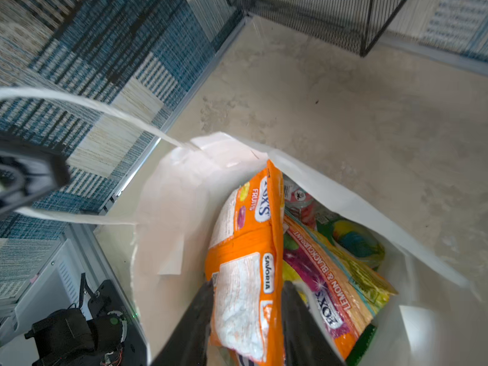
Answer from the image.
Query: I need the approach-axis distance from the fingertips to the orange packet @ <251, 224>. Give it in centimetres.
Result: About 6.9 cm along the axis.
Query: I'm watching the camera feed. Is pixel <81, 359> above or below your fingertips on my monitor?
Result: Pixel <81, 359> appears below the fingertips in the picture.
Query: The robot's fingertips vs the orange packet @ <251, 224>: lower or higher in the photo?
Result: In the photo, the robot's fingertips appear lower than the orange packet @ <251, 224>.
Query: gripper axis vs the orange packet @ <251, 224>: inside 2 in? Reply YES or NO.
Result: YES.
